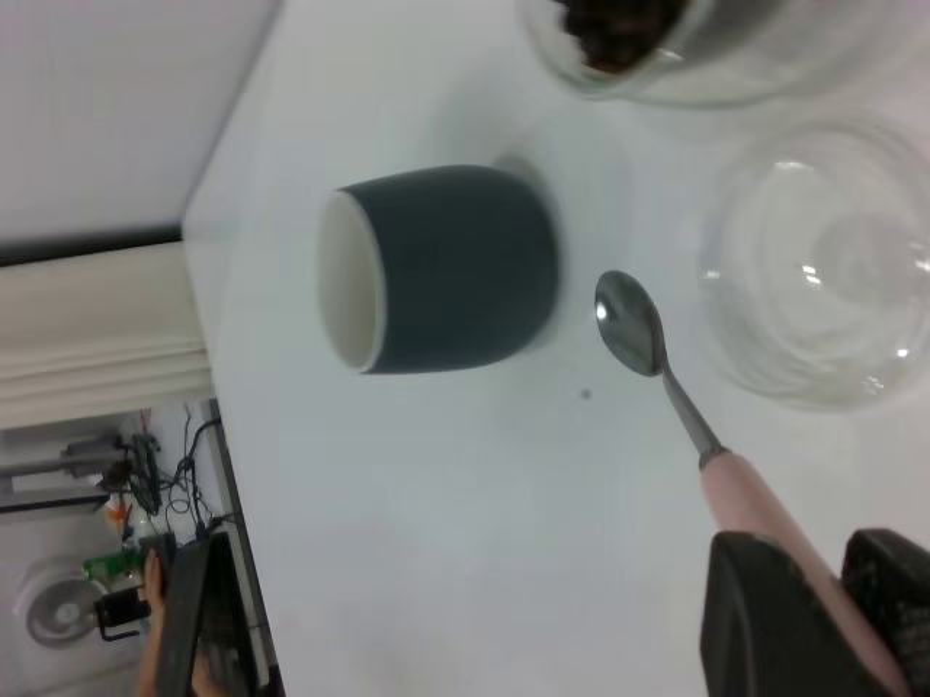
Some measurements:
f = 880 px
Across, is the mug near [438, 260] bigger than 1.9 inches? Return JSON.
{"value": true}
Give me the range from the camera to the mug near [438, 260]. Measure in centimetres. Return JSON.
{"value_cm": 36.1}
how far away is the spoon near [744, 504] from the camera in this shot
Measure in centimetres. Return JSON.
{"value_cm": 13.1}
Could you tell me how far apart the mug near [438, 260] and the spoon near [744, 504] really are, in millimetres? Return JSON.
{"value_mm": 243}
